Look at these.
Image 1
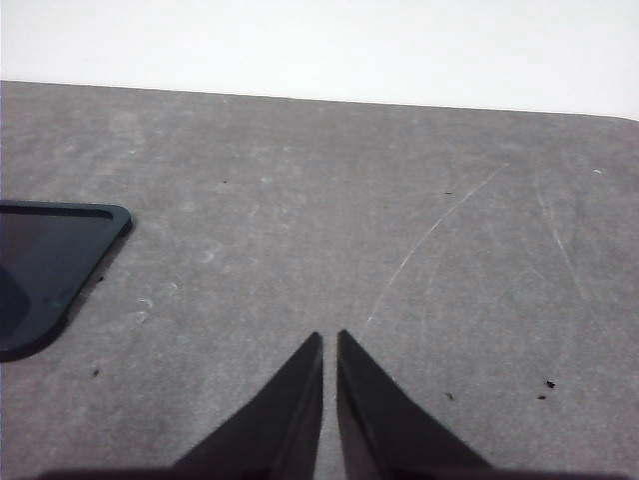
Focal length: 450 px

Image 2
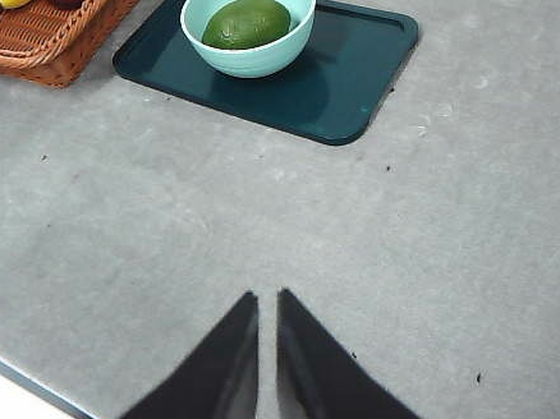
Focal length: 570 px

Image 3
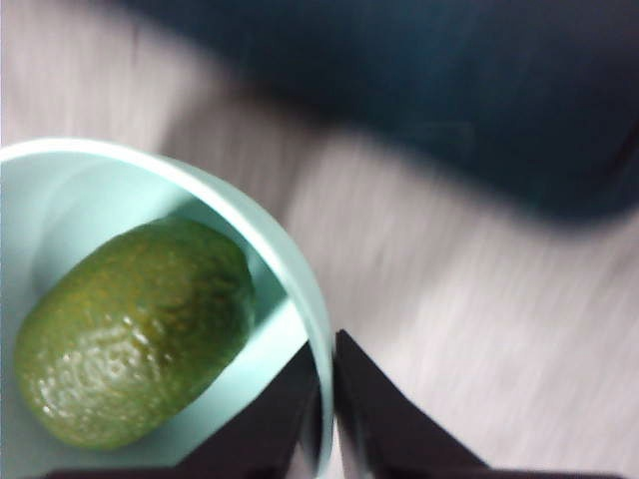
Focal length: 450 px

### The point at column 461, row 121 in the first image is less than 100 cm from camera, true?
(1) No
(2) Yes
2

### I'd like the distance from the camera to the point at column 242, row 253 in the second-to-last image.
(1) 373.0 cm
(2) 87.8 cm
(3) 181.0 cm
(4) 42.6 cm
4

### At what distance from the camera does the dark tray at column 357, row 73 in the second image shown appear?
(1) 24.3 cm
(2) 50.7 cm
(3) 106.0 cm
2

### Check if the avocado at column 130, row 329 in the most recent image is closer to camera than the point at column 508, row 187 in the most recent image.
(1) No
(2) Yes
2

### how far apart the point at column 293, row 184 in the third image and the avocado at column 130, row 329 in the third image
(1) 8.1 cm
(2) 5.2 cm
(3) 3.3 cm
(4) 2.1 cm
1

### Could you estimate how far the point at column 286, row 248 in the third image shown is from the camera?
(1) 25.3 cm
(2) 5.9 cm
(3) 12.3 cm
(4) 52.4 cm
3

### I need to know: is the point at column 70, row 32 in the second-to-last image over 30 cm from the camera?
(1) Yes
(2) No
1

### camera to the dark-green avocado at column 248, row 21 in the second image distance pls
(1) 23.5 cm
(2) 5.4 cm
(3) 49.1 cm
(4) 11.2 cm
3

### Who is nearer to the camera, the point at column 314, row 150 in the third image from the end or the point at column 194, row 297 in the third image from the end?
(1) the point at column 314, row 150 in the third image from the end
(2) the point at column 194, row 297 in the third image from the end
2

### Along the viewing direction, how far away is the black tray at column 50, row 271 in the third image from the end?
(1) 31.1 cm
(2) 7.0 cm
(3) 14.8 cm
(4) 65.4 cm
1

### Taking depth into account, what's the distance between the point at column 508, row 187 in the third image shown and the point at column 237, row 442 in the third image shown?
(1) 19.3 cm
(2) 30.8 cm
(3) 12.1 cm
3

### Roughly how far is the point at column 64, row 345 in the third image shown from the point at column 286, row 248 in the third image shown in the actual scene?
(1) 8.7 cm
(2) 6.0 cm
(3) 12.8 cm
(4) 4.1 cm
2

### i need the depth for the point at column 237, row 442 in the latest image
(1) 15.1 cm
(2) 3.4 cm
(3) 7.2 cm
3

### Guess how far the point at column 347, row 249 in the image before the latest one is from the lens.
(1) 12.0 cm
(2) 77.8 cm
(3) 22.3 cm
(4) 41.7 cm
4

